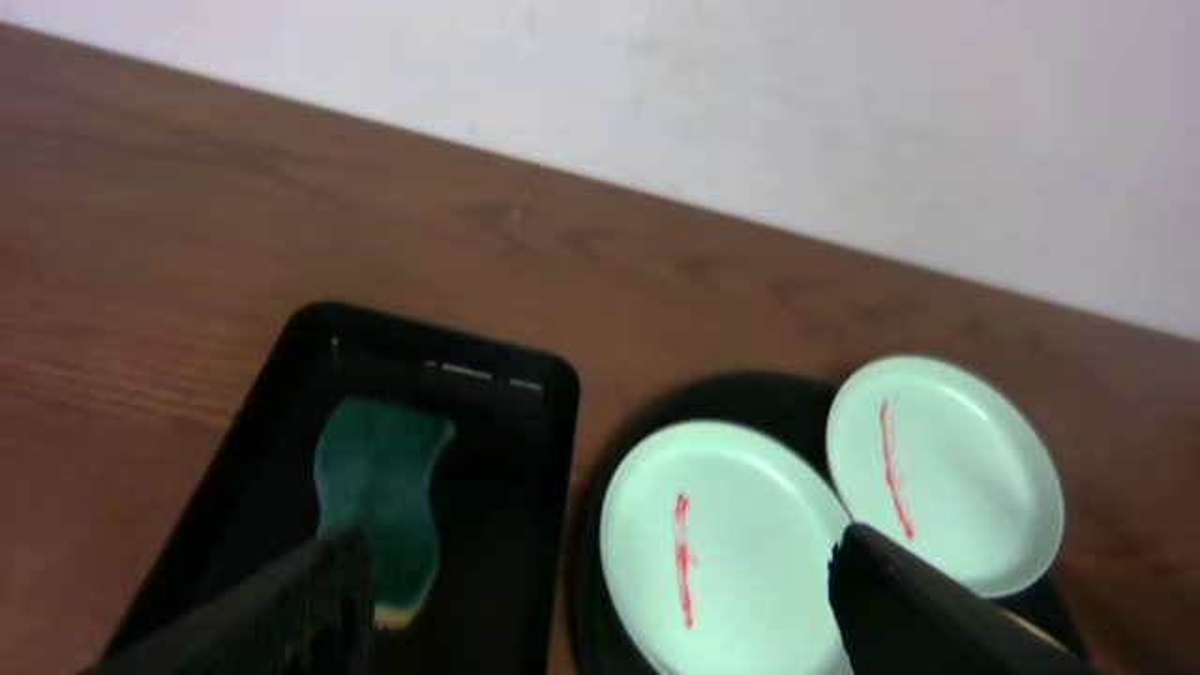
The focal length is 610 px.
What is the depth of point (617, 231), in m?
0.583
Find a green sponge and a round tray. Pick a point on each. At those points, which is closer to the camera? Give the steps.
Green sponge: pixel (381, 441), depth ≈ 35.3 cm
Round tray: pixel (769, 402), depth ≈ 48.8 cm
Compare the depths: 35.3 < 48.8
Closer to the camera: green sponge
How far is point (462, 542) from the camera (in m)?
0.357
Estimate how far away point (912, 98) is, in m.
0.547
